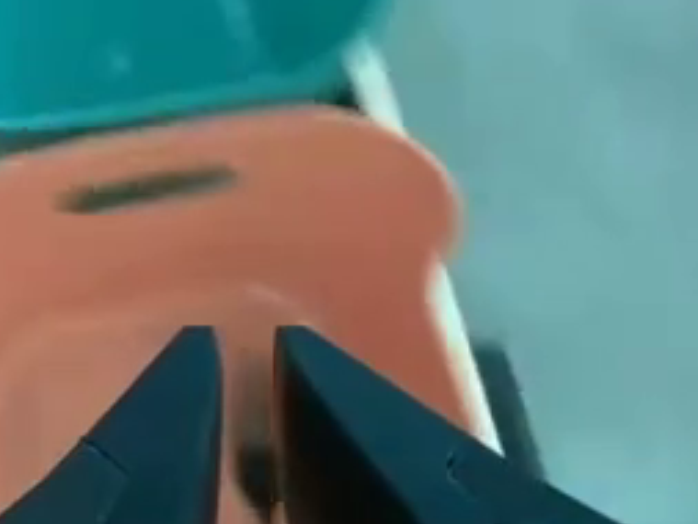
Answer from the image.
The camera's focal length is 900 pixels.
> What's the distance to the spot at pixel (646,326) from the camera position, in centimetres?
Its depth is about 142.0 centimetres.
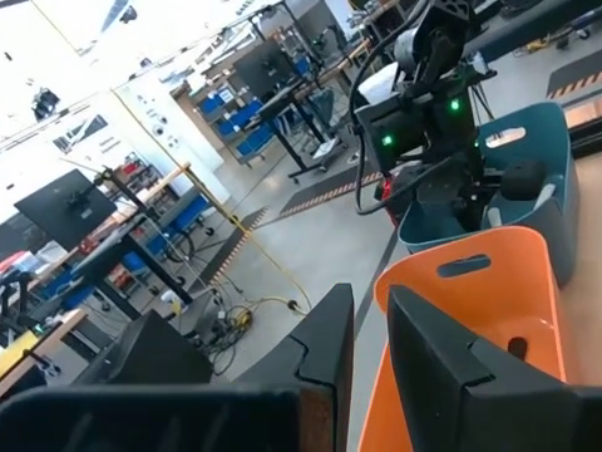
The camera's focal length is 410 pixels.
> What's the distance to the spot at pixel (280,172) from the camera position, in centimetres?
Its depth is about 582.5 centimetres.
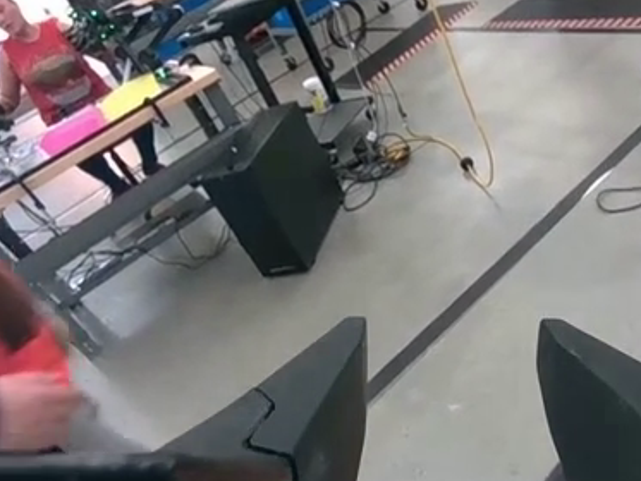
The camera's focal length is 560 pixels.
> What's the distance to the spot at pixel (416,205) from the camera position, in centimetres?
Its depth is about 255.6 centimetres.
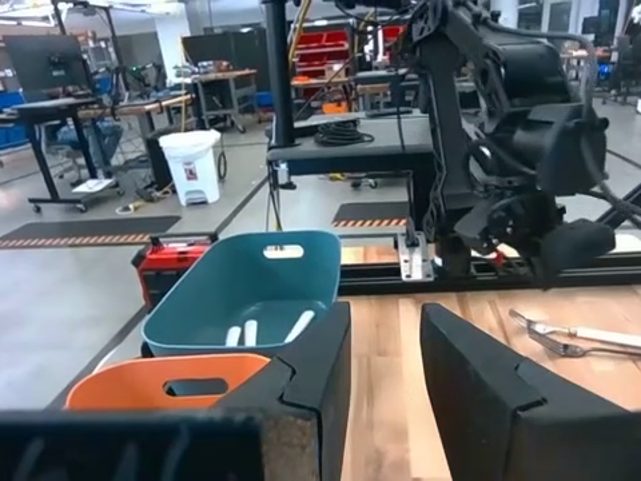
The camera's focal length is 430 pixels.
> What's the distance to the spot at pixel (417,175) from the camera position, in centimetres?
Its depth is about 97.0 centimetres.
